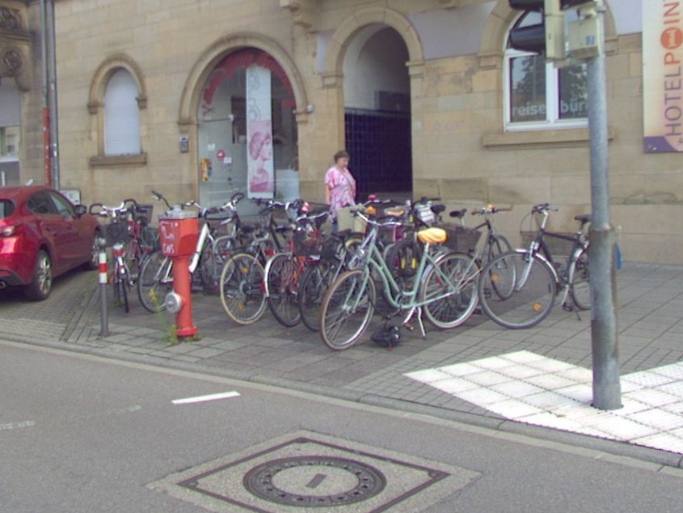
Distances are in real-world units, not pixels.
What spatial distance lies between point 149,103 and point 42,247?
639cm

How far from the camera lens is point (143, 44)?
625 inches

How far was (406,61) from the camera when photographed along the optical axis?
15161 mm

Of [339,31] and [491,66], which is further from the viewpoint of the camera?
[339,31]

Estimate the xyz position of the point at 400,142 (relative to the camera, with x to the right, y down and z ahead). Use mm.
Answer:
(1055, -2049, 15014)

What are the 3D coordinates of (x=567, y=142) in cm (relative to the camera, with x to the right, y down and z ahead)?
(302, -152, 1126)

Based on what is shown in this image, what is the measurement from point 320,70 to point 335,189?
8.03 ft

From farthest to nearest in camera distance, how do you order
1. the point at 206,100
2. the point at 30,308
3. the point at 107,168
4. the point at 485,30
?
the point at 107,168, the point at 206,100, the point at 485,30, the point at 30,308

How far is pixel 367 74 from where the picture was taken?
1413 centimetres

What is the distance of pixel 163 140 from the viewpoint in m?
15.8

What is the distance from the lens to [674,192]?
34.8ft

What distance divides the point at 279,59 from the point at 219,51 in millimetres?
1467

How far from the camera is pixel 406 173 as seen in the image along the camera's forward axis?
15.6m

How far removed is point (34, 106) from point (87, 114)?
80.9 inches

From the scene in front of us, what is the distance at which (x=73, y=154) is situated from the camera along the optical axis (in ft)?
57.4

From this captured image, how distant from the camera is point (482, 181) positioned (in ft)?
39.5

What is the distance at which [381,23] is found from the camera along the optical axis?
41.5ft

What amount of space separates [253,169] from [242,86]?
2697 millimetres

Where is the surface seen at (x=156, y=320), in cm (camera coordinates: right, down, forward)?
(-200, 66, 858)

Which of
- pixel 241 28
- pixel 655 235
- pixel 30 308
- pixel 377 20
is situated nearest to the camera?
pixel 30 308

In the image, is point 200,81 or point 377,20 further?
point 200,81

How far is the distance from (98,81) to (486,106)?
899 cm

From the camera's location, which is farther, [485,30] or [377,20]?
[377,20]
